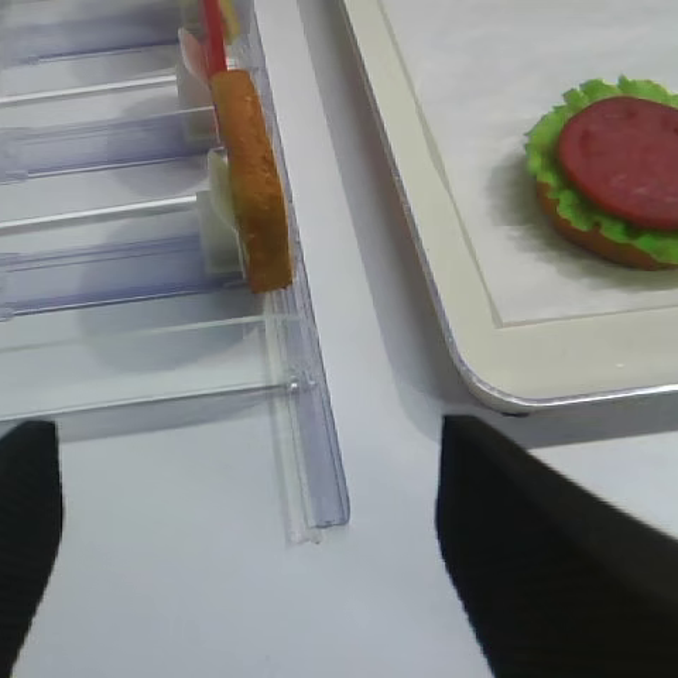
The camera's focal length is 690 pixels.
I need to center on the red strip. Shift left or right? left
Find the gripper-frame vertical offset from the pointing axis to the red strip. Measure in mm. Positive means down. -59
